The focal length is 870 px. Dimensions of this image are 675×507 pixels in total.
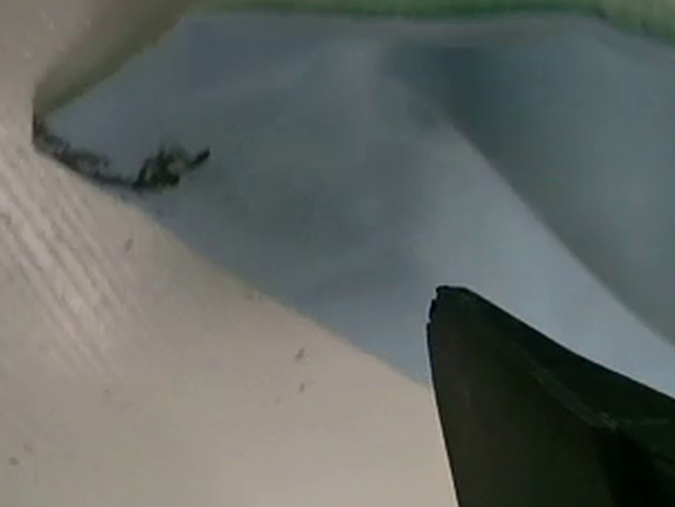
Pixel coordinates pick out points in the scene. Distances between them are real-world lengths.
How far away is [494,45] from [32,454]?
0.139 m

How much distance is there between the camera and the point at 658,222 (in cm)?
19.4

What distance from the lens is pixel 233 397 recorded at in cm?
20.4

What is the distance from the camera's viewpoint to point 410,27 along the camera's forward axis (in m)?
0.145

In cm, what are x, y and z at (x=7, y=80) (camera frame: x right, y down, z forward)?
(-5.5, -2.8, 13.6)

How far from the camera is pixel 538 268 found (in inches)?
7.78

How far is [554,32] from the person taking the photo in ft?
0.500

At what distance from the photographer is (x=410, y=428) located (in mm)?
231

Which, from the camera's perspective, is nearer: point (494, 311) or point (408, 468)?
point (494, 311)

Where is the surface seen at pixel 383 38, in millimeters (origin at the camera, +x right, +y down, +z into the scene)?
(8, -36, 147)

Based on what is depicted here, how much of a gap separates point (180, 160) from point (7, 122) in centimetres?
3.1

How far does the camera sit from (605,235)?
19.4 cm

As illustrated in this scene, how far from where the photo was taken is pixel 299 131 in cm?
15.8

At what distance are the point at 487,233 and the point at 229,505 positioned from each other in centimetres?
10.5

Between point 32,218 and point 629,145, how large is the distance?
117 millimetres

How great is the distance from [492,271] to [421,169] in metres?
0.036

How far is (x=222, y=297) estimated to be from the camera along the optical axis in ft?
0.598

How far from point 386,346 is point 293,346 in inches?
0.90

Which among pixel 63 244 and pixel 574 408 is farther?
pixel 63 244

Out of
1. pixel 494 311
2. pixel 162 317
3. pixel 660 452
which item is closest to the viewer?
pixel 660 452

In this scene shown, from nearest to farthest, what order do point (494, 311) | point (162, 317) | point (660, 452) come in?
point (660, 452) < point (494, 311) < point (162, 317)

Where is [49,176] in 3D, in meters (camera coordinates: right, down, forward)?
(-0.052, -0.014, 0.151)

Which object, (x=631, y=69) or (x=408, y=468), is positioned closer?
(x=631, y=69)
